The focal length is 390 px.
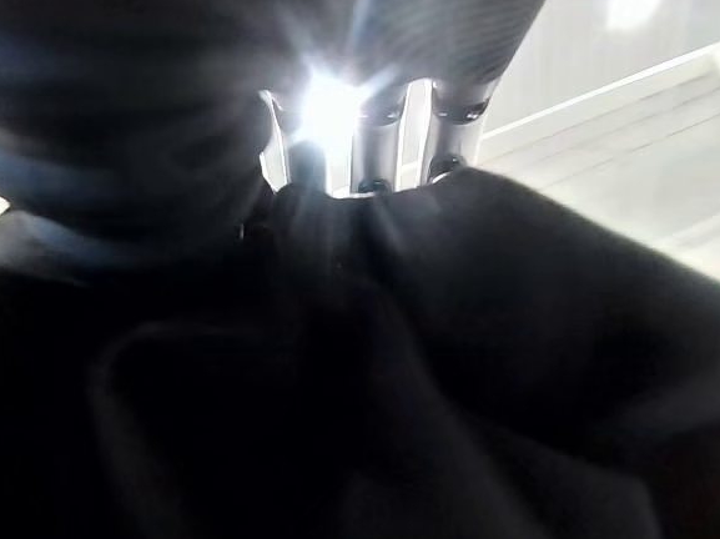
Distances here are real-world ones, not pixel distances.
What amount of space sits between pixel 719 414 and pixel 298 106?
0.095 m

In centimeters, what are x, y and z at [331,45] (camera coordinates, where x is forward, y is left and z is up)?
(6.6, 0.5, 3.6)

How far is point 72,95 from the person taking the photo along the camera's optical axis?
5.2 centimetres

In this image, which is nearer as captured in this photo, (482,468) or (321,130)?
(482,468)

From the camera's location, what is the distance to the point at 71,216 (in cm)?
6.6

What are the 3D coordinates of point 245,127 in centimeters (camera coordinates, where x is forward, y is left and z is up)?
(6.4, 1.9, 2.3)

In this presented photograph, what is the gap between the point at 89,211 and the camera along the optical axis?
64 millimetres

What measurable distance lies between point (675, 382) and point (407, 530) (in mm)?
54

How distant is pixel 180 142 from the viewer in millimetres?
58

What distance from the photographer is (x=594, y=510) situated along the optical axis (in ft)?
0.179

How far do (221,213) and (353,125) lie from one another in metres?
0.046

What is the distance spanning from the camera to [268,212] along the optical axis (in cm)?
8.2

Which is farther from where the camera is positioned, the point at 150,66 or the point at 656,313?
the point at 656,313

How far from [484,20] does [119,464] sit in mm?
101

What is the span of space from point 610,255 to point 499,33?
0.046m

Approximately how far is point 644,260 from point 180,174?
0.086 meters

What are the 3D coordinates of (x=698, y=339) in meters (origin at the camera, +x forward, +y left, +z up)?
(0.074, -0.060, -0.013)

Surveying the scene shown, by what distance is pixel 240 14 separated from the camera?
50 millimetres

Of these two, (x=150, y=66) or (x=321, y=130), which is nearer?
(x=150, y=66)

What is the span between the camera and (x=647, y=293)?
3.00 inches

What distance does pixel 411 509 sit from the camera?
0.186ft
